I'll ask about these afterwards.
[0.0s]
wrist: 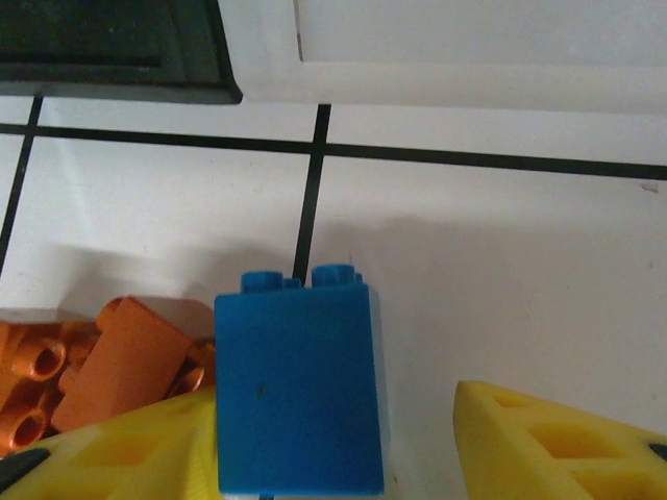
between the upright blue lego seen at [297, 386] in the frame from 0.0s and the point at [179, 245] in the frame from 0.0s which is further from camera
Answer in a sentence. The point at [179, 245] in the frame from 0.0s is further.
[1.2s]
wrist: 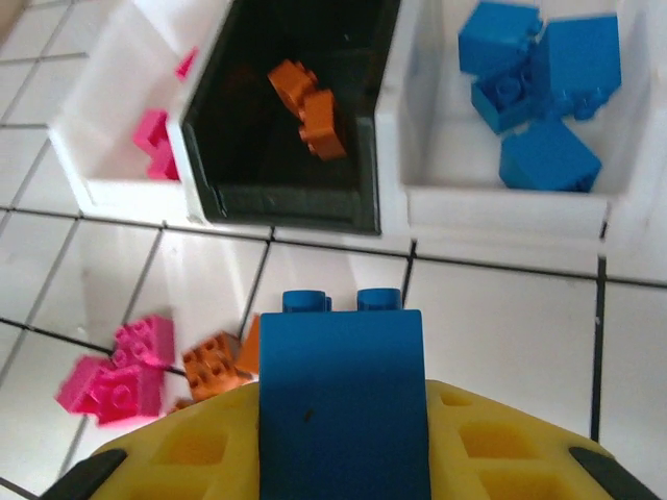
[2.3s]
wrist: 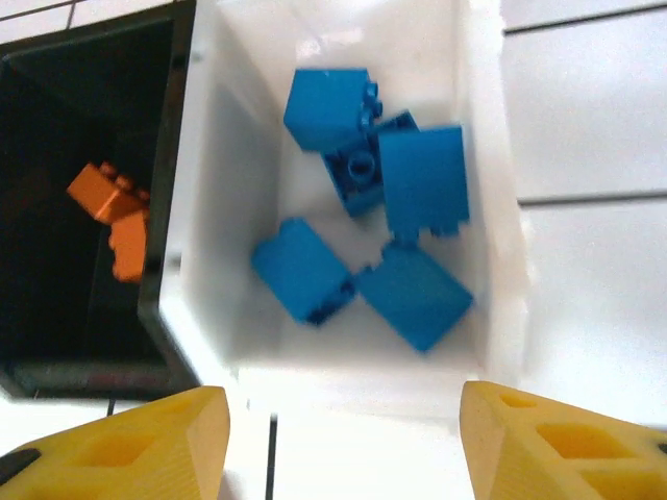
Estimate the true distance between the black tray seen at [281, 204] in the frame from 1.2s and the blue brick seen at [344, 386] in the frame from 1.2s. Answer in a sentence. That's roughly 7.3 inches.
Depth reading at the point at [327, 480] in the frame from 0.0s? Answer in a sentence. The depth is 2.9 inches.
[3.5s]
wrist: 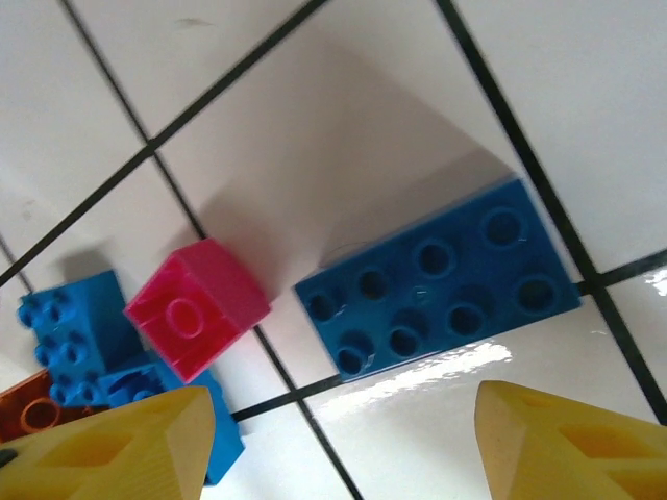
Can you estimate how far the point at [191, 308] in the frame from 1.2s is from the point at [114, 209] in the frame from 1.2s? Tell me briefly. Just about 3.9 inches.
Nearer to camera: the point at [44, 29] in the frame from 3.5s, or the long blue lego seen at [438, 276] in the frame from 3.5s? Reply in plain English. Going with the long blue lego seen at [438, 276] in the frame from 3.5s.
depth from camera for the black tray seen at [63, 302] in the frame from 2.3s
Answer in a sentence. The depth is 9.0 inches.
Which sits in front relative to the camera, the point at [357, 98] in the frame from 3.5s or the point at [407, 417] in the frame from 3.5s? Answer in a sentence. That's the point at [357, 98] in the frame from 3.5s.
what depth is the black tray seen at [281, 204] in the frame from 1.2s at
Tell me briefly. 9.8 inches or so.
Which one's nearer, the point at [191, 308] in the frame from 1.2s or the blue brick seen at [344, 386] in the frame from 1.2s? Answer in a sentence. The blue brick seen at [344, 386] in the frame from 1.2s is in front.
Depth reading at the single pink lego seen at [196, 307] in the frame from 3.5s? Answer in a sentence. The single pink lego seen at [196, 307] in the frame from 3.5s sits about 4.8 inches away.
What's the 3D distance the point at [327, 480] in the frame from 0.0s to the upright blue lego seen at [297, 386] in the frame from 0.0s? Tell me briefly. 0.7 inches
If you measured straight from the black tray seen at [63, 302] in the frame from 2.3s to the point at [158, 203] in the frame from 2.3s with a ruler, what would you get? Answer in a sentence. My estimate is 4.8 inches.
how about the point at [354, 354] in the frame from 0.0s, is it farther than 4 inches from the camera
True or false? False
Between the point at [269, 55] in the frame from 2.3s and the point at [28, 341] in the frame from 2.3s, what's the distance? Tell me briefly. Roughly 7.5 inches in a straight line.
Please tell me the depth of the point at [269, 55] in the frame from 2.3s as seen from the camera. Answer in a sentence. I'd estimate 7.9 inches.
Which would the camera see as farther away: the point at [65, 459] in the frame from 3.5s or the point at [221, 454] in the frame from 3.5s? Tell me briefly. The point at [221, 454] in the frame from 3.5s, I'd say.
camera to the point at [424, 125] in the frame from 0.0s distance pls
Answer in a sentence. It's roughly 4.5 inches from the lens.
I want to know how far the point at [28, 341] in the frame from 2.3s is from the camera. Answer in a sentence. I'd estimate 8.3 inches.
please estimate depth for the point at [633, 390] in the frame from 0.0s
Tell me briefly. Estimated at 3.8 inches.
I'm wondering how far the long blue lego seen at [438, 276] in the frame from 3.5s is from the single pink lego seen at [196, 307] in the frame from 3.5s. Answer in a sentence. My estimate is 2.8 inches.
